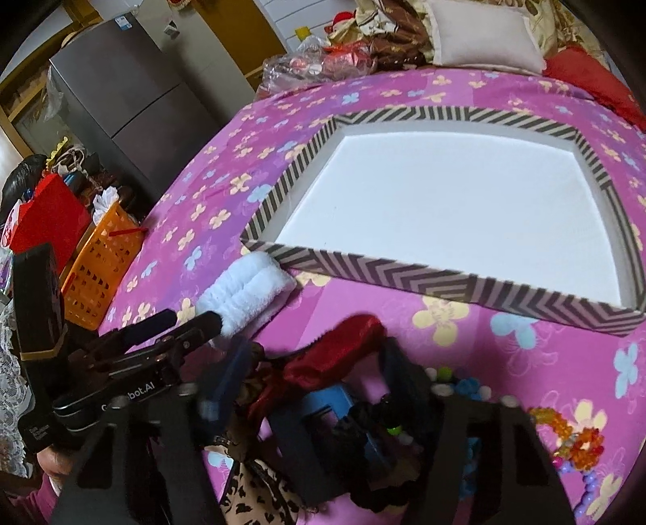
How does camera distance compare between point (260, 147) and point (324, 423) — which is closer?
point (324, 423)

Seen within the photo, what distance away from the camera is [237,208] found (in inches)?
12.65

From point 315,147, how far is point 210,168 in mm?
361

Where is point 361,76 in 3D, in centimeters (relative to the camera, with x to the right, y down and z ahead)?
(14.9, -60.1, 55.0)

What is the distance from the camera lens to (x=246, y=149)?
0.47 metres

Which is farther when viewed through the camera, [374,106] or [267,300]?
[374,106]

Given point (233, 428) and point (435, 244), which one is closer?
point (233, 428)

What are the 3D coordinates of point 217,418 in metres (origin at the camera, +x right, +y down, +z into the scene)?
(-0.032, 0.049, 0.070)

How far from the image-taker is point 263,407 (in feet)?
0.39

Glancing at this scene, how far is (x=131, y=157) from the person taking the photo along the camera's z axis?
0.84 meters

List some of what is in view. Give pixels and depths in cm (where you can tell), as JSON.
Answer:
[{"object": "orange bead bracelet", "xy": [581, 439]}, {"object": "blue box", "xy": [334, 404], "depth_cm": 11.6}, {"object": "tray", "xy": [403, 278], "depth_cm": 14.2}, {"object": "red satin scrunchie", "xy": [334, 351], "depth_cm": 10.8}]

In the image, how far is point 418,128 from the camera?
0.24 m

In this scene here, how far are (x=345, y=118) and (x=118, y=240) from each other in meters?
0.49

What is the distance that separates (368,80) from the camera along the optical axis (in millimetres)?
467

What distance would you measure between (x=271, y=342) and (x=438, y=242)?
148mm

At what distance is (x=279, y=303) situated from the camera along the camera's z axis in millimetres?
190

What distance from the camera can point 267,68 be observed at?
61.0 centimetres

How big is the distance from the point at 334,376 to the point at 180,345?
96 mm
